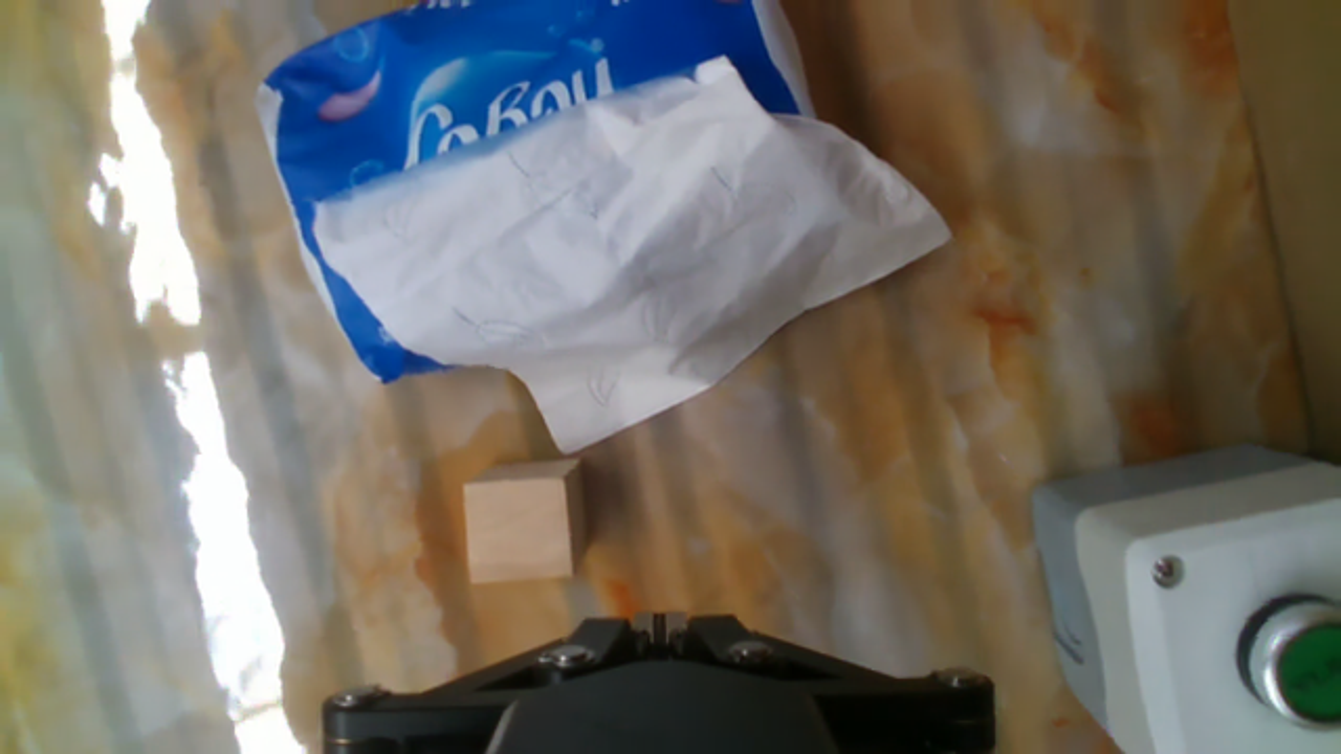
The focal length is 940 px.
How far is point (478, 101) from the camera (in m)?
0.24
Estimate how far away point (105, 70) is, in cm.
30.0
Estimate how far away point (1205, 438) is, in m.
0.30
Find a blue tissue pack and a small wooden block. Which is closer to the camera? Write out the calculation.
Blue tissue pack: at (453, 70), depth ≈ 24.7 cm
Small wooden block: at (524, 499), depth ≈ 27.4 cm
Comparison: 24.7 < 27.4
Closer: blue tissue pack
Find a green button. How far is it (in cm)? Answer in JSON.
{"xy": [1310, 660], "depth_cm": 21.6}
